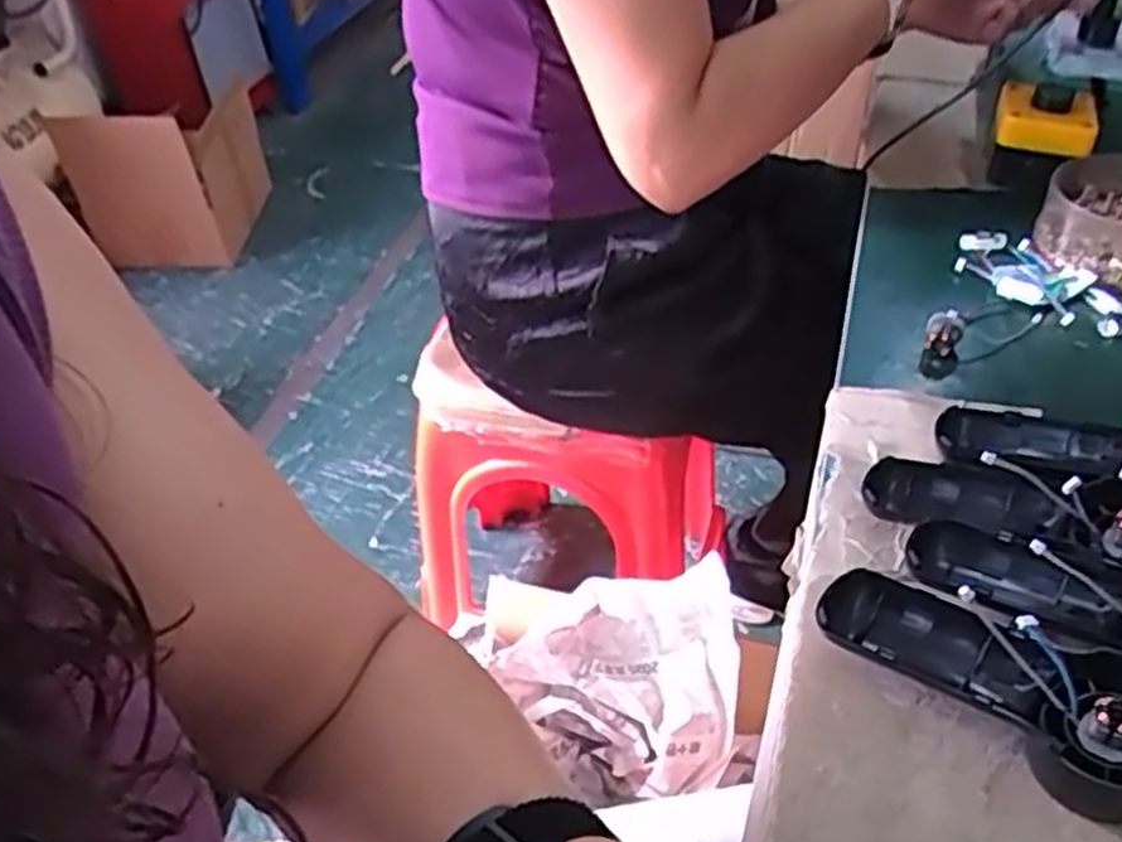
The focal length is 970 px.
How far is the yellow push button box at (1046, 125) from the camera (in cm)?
72.0
